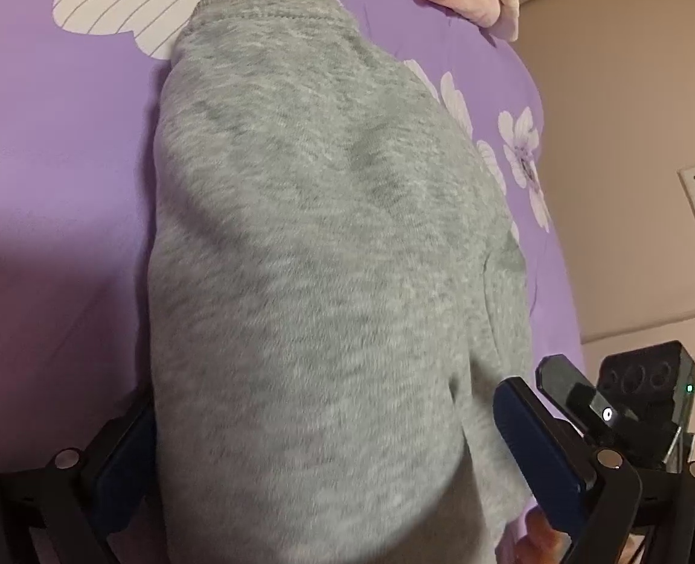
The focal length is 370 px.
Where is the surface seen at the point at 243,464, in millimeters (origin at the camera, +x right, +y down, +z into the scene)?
(-20, 35, 64)

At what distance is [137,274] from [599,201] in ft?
3.71

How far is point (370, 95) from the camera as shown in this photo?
0.399ft

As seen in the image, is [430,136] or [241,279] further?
[430,136]

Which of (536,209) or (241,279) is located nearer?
(241,279)

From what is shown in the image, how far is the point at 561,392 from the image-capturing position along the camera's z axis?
0.13 metres

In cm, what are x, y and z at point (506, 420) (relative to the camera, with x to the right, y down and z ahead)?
(4.8, 4.2, 10.0)

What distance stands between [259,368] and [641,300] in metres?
1.07

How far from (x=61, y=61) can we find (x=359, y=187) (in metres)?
0.12

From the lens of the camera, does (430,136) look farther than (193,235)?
Yes

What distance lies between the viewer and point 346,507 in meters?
0.06

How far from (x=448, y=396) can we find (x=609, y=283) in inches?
40.19

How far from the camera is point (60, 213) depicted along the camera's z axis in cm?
8.0

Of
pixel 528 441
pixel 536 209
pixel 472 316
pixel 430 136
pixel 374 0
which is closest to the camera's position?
pixel 528 441

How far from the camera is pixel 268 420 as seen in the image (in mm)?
65

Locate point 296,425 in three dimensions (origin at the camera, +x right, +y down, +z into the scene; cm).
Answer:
(-0.9, 2.6, 6.4)

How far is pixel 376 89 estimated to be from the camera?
12.4cm

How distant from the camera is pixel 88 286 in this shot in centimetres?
8.5

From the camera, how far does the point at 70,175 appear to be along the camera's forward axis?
8.5 centimetres

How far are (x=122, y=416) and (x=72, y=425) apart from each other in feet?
0.06

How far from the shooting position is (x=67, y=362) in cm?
7.8

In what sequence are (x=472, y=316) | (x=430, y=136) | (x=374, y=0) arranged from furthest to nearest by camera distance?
(x=374, y=0), (x=472, y=316), (x=430, y=136)
